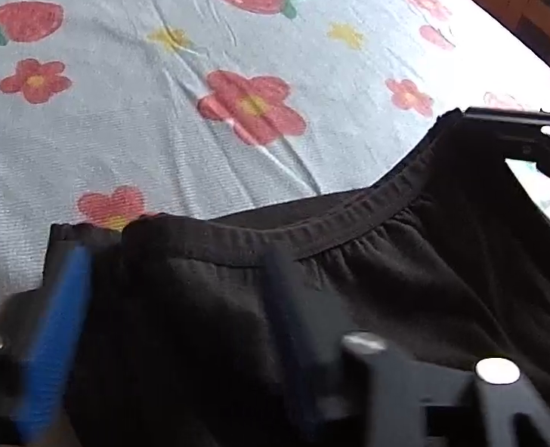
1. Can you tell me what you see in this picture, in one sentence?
A dark piece of clothing with a seamed band along its edge is spread on a white fabric printed with red and yellow flowers, with blurry black gripper-like parts and a blue streak in the foreground.
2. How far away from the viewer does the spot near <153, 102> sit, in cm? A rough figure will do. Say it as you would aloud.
twenty centimetres
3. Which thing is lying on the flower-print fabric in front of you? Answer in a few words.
A dark piece of cloth
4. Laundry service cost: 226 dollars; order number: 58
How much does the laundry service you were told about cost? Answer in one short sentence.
The laundry service costs 226 dollars.
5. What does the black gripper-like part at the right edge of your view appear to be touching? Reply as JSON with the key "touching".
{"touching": "dark cloth"}
